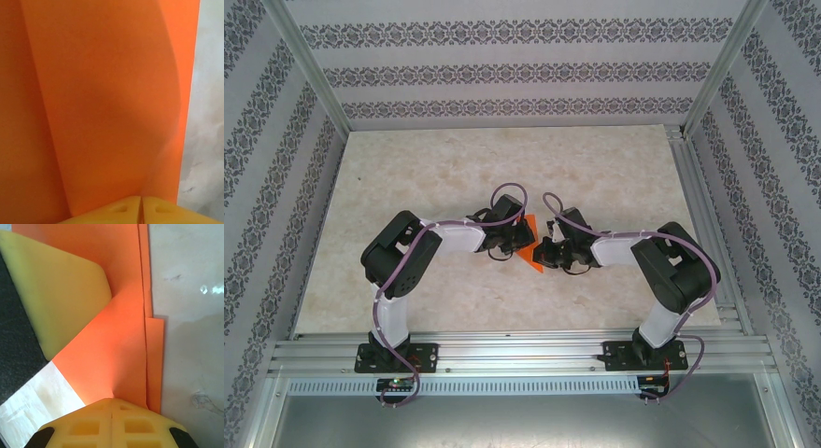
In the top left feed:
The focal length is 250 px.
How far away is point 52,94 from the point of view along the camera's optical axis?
0.069 meters

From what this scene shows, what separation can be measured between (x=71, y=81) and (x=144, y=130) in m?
0.031

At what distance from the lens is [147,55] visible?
8.1 cm

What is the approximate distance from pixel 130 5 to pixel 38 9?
27 millimetres

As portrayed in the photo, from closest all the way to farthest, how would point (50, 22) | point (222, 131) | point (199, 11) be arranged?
point (50, 22), point (199, 11), point (222, 131)

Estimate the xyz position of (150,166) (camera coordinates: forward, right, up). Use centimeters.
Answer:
(9.2, 1.4, -2.0)

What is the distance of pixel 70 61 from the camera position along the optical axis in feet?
0.229

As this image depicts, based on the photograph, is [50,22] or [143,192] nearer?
[50,22]

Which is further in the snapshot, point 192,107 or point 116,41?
point 192,107

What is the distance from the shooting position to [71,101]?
0.238 ft

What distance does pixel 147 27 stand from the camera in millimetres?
79

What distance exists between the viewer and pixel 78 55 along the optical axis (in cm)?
7.1

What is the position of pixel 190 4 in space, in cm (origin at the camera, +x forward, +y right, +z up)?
(8.6, 2.7, 3.8)

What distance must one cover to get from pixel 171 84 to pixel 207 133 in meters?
0.033

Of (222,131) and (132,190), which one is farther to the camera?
(222,131)

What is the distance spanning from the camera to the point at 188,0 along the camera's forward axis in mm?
85

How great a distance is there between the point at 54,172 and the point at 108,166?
1.8cm

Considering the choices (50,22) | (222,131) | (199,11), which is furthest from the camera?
(222,131)

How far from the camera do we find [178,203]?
10.6cm

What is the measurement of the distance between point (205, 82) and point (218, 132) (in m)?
0.027

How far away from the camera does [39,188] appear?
0.072 meters

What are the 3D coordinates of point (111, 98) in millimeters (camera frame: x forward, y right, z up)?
(78, 0, 4)

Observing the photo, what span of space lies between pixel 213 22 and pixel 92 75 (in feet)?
0.182
